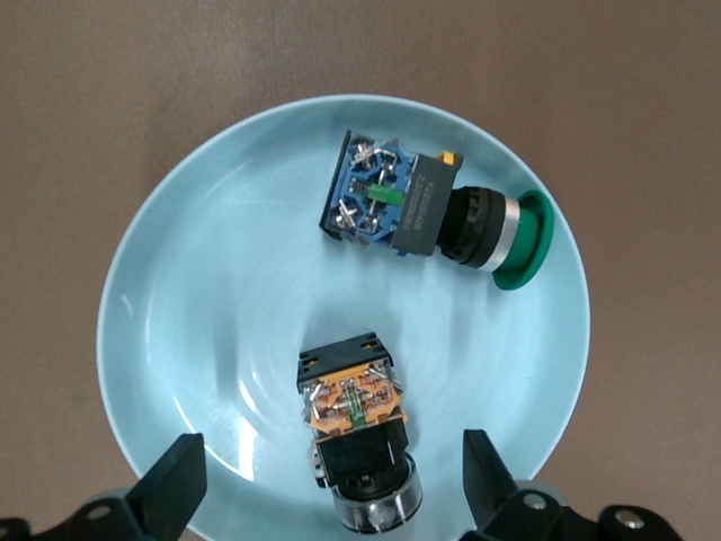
- the orange switch at (355, 434) depth value (inches): 6
- estimated 3D distance, the orange switch at (355, 434) to the blue plate at (180, 282) (inches): 3
- the point at (241, 126) or the blue plate at (180, 282) nearer camera: point at (241, 126)
- the point at (391, 453) distance to camera (inches): 6
- Euclidean the point at (371, 42)–the point at (596, 440) (inches): 8
- the point at (605, 205)-the point at (47, 167) closer to camera: point at (47, 167)
- distance camera to the point at (371, 42) (inches): 6
- estimated depth of the point at (596, 440) (inches): 8
